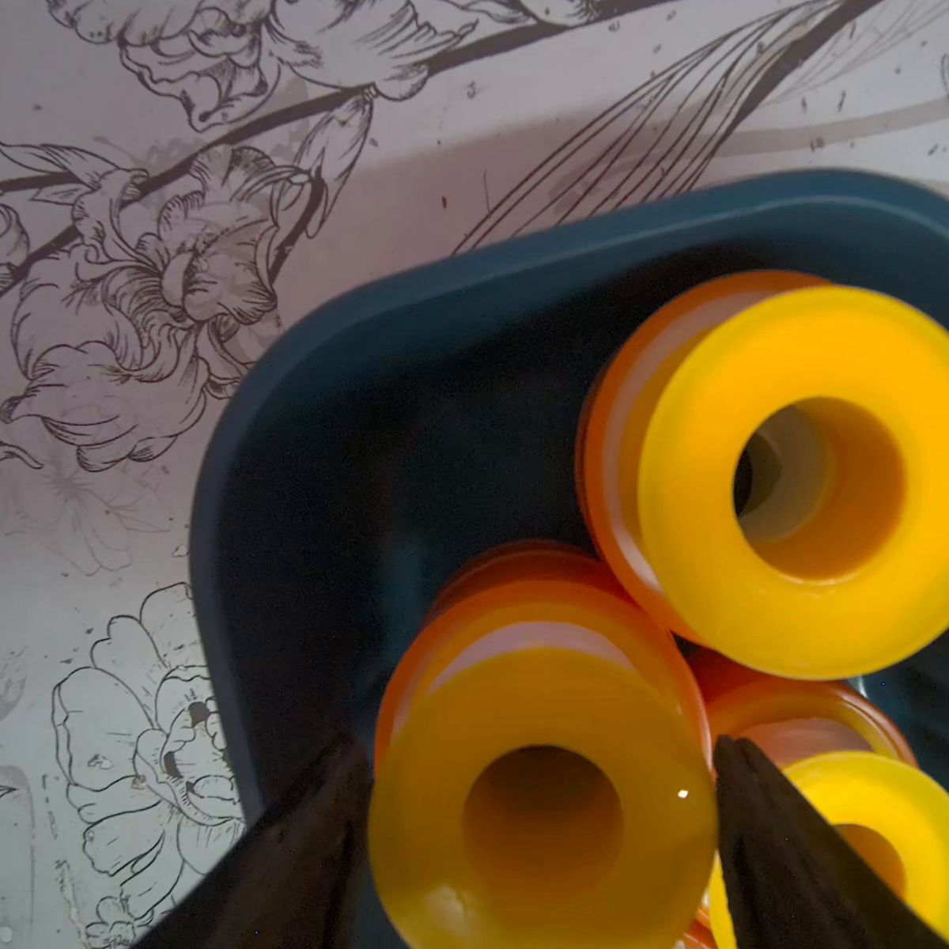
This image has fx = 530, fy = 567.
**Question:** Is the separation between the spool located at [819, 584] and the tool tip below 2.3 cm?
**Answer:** no

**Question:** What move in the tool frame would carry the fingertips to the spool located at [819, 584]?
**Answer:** right by 4.5 cm, up by 3.2 cm and forward by 0.7 cm

